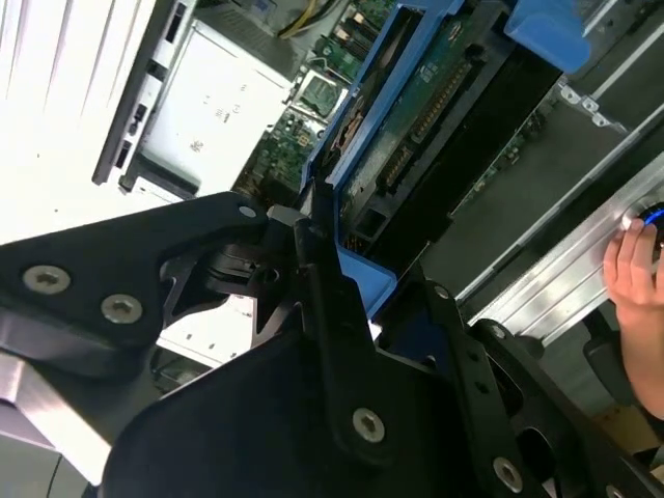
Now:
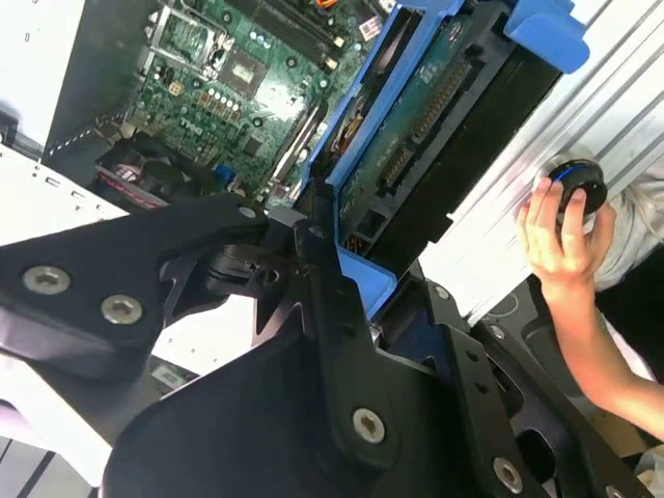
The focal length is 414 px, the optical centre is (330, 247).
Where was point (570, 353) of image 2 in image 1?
[636, 370]
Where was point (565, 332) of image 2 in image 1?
[635, 352]
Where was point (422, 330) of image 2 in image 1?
on the gripper
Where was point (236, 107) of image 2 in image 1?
hidden
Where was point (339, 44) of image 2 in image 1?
hidden
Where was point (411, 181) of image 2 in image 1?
moved
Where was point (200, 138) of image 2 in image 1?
hidden
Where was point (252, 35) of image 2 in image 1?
hidden
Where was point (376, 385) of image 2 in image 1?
on the gripper
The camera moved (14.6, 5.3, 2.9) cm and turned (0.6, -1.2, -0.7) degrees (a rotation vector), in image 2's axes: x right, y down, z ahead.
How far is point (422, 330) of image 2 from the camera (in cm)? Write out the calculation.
In image 1: it moves with the camera, so can't triangulate
Depth ≈ 11.0 cm
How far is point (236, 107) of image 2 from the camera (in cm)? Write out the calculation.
In image 1: hidden, so can't triangulate
Depth ≈ 44.2 cm
